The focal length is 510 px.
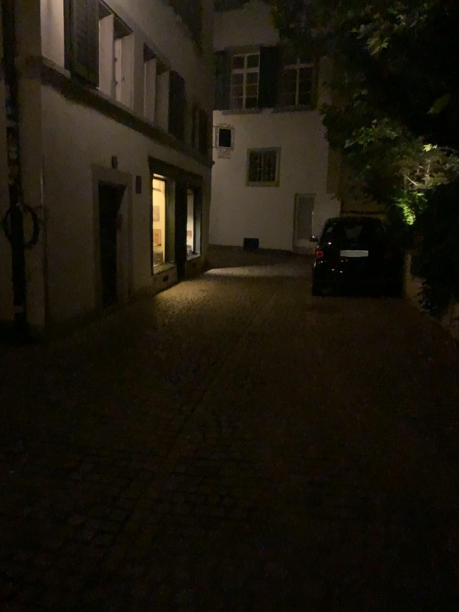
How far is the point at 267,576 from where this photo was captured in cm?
218

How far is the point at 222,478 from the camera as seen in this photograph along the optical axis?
2.99 metres

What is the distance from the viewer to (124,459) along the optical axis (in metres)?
3.18

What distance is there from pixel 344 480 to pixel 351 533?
50 cm

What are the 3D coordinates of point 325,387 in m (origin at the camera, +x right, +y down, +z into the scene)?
(0.86, 0.79, 4.57)

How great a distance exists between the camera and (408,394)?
14.3ft

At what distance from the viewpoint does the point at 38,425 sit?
358 cm

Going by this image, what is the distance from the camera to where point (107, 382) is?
453cm

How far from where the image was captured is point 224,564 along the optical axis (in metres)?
2.24

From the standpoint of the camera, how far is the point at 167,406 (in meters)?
4.07

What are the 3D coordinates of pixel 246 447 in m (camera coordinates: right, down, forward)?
(0.12, 0.98, 3.39)

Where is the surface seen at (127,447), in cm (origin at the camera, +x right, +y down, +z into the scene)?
(-67, 97, 334)

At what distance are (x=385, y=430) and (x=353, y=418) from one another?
0.28m

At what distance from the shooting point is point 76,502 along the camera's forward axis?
8.84ft
